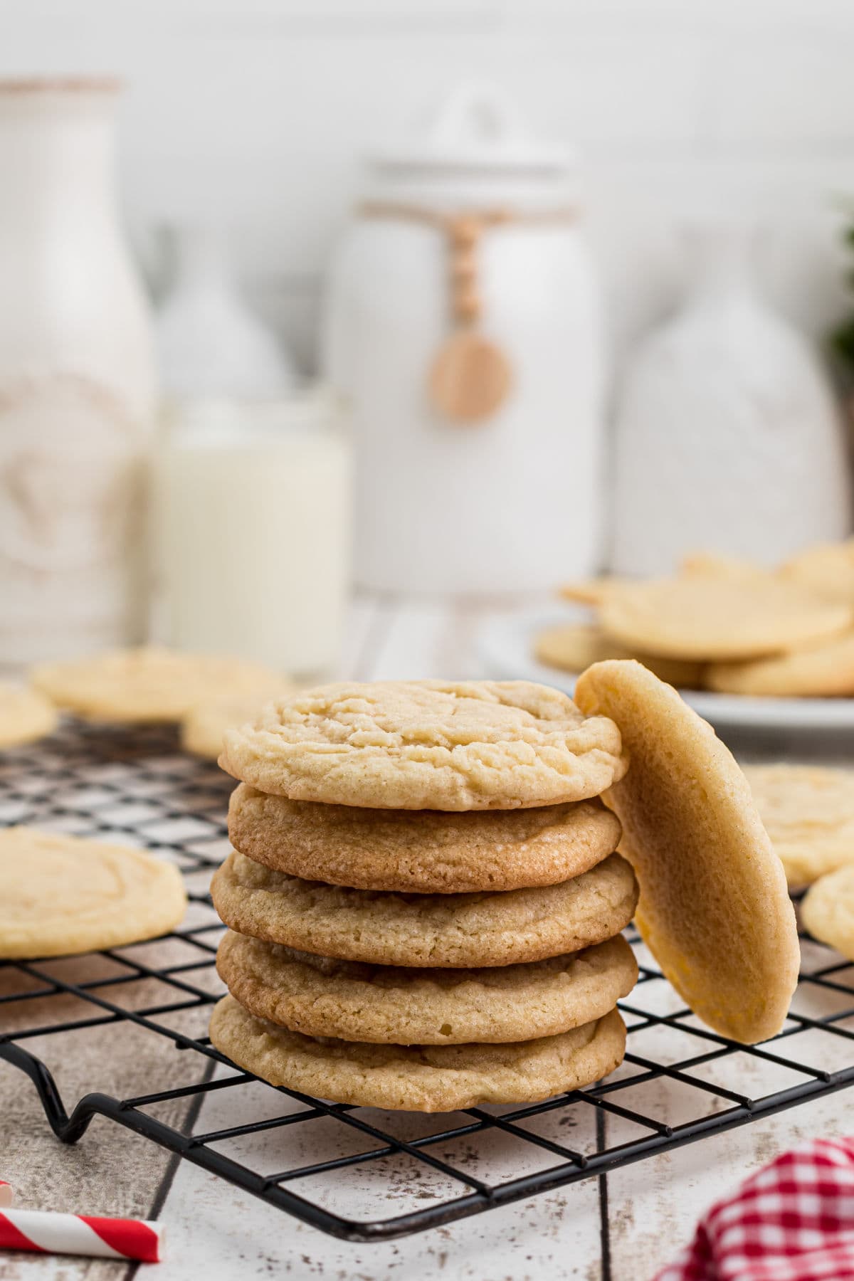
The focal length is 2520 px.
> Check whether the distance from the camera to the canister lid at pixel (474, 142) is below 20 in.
No.
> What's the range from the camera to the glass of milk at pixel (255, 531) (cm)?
I'd say 94.7 cm.
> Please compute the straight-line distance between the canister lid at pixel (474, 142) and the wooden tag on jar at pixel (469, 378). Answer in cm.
Looks like 10.8 cm.
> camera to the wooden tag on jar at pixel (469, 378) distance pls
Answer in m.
Depth: 1.055 m.
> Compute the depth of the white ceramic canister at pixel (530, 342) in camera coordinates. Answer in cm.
Estimated at 106.8 cm.
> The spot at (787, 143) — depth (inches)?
About 45.4 in from the camera.
